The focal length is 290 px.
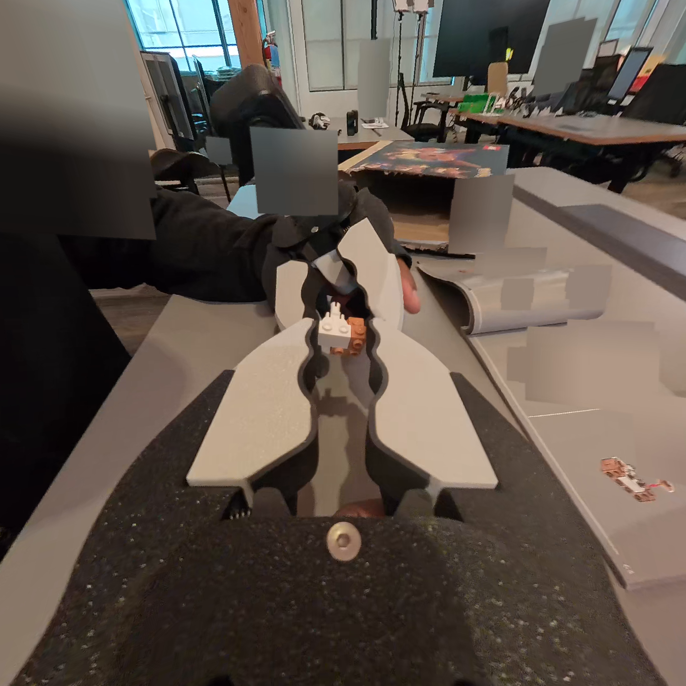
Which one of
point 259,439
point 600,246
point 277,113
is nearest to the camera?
point 259,439

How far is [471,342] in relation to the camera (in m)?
0.263

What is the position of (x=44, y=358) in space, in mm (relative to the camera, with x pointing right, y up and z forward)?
(-211, -11, 204)

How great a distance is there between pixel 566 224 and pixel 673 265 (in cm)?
14.8

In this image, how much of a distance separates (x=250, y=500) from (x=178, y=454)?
0.020 meters

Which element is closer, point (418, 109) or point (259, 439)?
point (259, 439)

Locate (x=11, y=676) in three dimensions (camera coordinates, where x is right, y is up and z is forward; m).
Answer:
(-0.145, -0.146, 0.126)

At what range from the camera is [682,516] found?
0.529 feet

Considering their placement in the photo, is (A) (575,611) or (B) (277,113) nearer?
(A) (575,611)

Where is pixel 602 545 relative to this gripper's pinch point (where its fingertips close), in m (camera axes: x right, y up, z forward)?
(0.138, -0.116, 0.008)

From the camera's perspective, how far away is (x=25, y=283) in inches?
7.96

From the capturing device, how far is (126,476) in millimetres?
63

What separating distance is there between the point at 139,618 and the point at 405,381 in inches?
2.93

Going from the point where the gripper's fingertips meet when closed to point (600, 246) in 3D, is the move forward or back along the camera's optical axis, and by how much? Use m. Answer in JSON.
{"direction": "forward", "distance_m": 0.258}

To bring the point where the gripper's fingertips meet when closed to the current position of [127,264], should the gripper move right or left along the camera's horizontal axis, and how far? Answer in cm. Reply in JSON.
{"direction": "left", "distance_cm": 23.8}

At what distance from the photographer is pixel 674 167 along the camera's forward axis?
3.462 metres

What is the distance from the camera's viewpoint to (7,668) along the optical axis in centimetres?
12.8

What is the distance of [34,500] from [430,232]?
51.0 cm

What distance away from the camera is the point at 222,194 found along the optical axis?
3.257m

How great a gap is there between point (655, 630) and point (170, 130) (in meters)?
2.075

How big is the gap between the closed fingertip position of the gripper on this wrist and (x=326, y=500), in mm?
110

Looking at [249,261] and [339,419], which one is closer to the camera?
[339,419]

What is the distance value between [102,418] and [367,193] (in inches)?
10.32

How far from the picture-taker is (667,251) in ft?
1.263

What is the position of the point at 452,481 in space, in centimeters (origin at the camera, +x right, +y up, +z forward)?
(2.4, -3.0, 6.3)

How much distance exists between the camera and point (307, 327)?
0.382 ft

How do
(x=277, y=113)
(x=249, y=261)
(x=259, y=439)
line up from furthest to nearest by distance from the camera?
(x=249, y=261) → (x=277, y=113) → (x=259, y=439)
